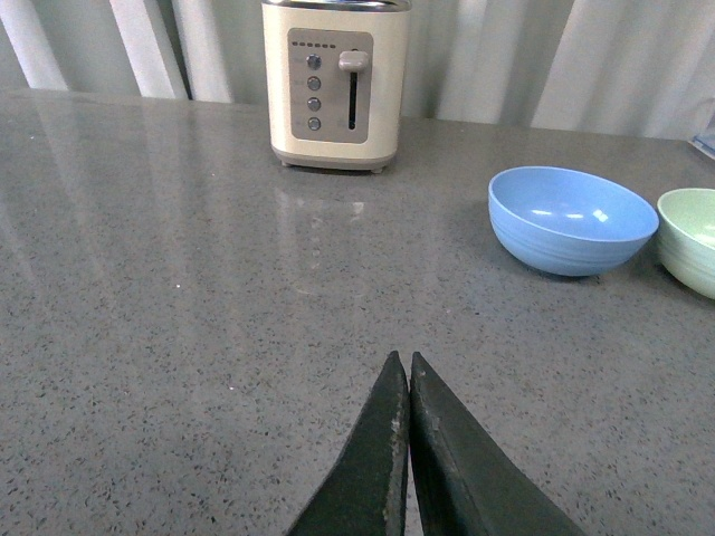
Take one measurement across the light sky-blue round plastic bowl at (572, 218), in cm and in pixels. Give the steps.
Real size ≈ 11.9 cm
Opposite edges: (489, 202), (646, 244)
Size in the image = sqrt((646 - 489)^2 + (244 - 202)^2) = 163 px
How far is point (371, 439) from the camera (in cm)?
7.1
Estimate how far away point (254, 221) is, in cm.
43.3
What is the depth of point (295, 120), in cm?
48.6
